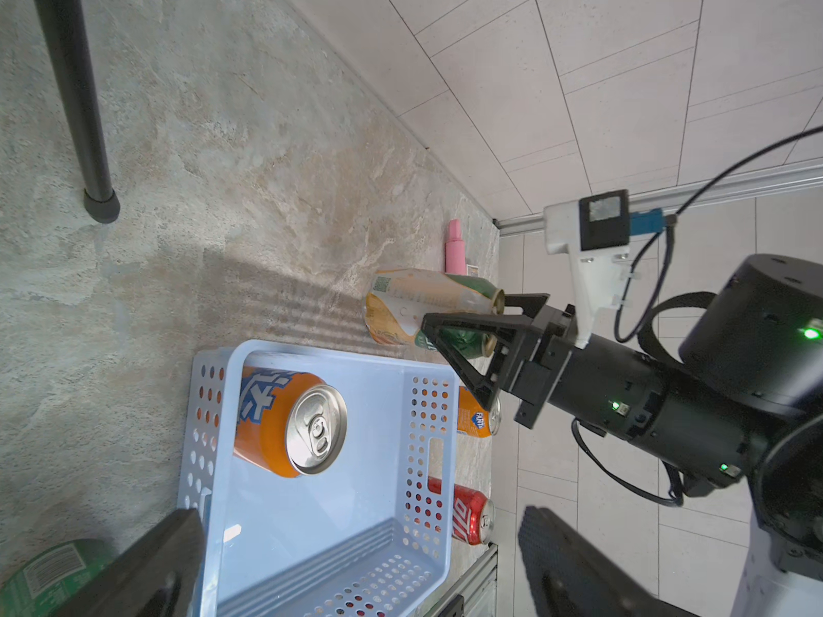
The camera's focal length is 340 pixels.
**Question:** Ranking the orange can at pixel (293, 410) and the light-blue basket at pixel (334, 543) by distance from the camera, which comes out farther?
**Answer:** The light-blue basket

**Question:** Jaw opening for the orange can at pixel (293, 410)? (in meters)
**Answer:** 0.071 m

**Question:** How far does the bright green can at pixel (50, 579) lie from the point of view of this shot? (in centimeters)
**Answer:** 18.0 cm

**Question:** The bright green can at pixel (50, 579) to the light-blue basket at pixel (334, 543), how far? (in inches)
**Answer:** 10.8 in

